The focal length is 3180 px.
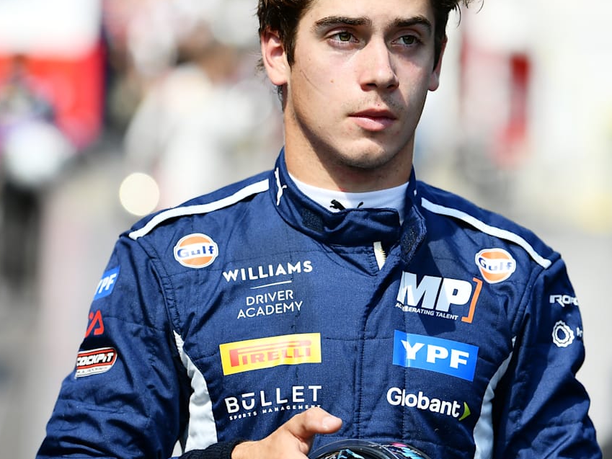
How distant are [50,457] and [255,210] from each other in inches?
26.0

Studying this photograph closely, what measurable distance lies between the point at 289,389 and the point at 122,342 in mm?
306

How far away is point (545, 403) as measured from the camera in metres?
5.65

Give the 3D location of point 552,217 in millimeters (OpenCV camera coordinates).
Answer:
(3622, -169, 46652)

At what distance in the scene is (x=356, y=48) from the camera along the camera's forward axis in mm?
5676

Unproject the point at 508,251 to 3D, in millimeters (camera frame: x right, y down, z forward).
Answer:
(376, 40, 5896)

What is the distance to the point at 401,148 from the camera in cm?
576

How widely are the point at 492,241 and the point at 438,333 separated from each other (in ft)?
1.18

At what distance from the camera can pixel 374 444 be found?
525 centimetres

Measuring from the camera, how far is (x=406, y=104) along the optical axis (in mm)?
5649

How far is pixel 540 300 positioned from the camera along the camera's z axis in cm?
581

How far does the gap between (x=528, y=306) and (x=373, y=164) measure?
389mm

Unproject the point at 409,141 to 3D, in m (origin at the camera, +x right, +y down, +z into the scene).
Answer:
(0.19, -0.16, 5.79)

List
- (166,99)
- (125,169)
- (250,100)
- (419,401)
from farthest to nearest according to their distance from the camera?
(250,100) → (125,169) → (166,99) → (419,401)

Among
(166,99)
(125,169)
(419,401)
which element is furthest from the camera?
(125,169)

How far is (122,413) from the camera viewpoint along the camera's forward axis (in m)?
5.54

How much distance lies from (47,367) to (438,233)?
15469mm

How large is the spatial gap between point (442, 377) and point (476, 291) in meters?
0.23

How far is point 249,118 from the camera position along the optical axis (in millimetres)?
39028

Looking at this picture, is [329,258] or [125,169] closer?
[329,258]

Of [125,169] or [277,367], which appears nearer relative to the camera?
[277,367]

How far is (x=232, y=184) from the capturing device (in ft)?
20.3

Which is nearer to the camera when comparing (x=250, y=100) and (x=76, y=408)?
(x=76, y=408)
